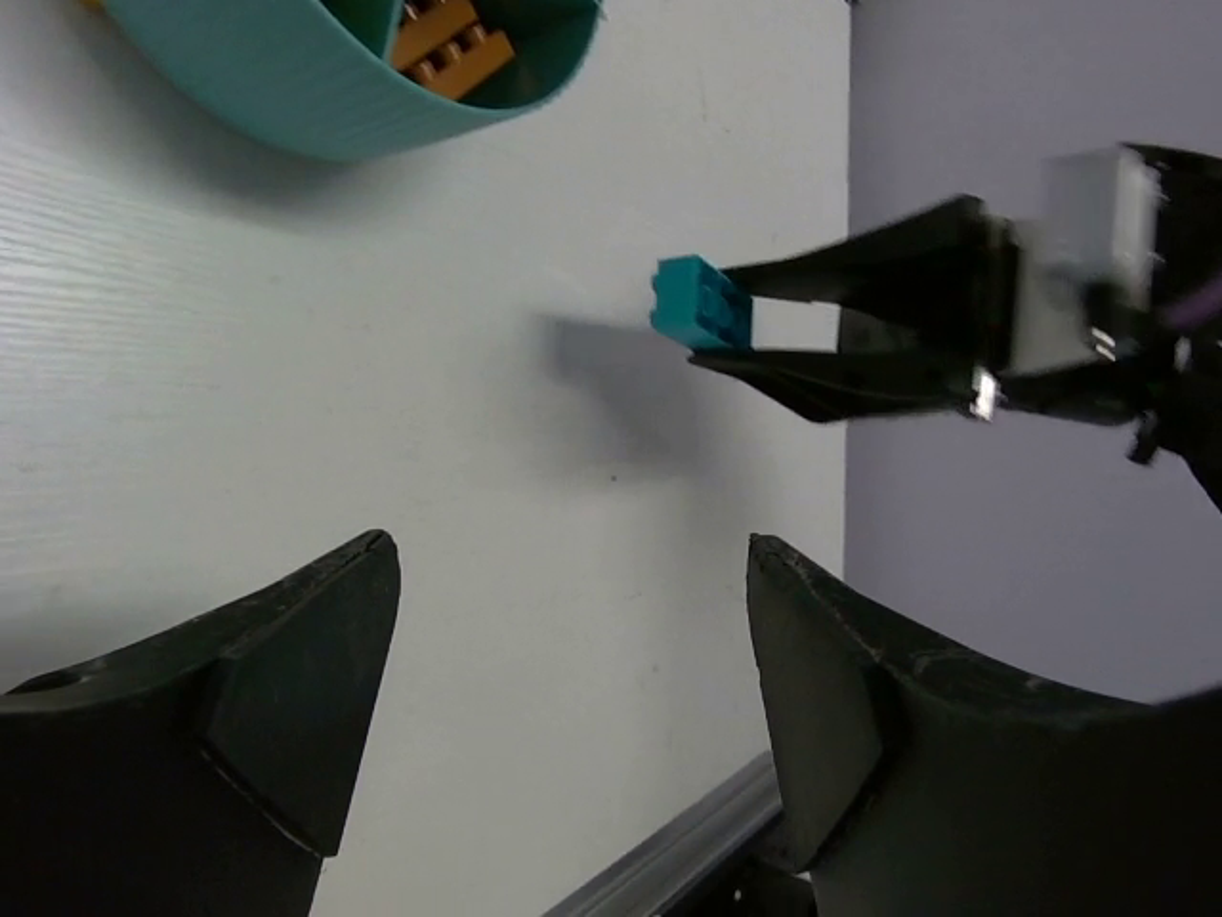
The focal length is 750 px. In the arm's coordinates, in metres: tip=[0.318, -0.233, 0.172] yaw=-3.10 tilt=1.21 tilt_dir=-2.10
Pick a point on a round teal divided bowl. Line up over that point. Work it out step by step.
Round teal divided bowl: at (294, 71)
Going straight down, the gripper lands at: (178, 522)
Gap right in the picture ≈ -0.009 m, after correcting for the viewing angle (in raw pixels, the point is right of the landing spot)
Gap up in the picture ≈ 0.120 m
Picture right, in the arm's axes = (cos(yaw), sin(yaw)) = (cos(-3.10), sin(-3.10)) = (-0.999, -0.042)
Picture up, in the arm's axes = (-sin(yaw), cos(yaw)) = (0.042, -0.999)
Move = gap right · picture right + gap up · picture up = -0.009 · (-0.999, -0.042) + 0.120 · (0.042, -0.999) = (0.014, -0.120) m
Target = tip + move = (0.318, -0.233) + (0.014, -0.120) = (0.332, -0.353) m
Distance to move = √(0.014² + (-0.120)²) = 0.121 m
Lined up before the move (within 0.02 m)? 0.121 ≥ 0.02, so no
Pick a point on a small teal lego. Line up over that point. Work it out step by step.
Small teal lego: at (701, 310)
Going straight down, the gripper lands at: (178, 522)
Gap right in the picture ≈ 0.170 m
Gap up in the picture ≈ 0.088 m
Picture right, in the arm's axes = (cos(yaw), sin(yaw)) = (cos(-3.10), sin(-3.10)) = (-0.999, -0.042)
Picture up, in the arm's axes = (-sin(yaw), cos(yaw)) = (0.042, -0.999)
Move = gap right · picture right + gap up · picture up = 0.170 · (-0.999, -0.042) + 0.088 · (0.042, -0.999) = (-0.166, -0.095) m
Target = tip + move = (0.318, -0.233) + (-0.166, -0.095) = (0.152, -0.328) m
Distance to move = √((-0.166)² + (-0.095)²) = 0.191 m
Lined up before the move (within 0.02 m)? 0.191 ≥ 0.02, so no
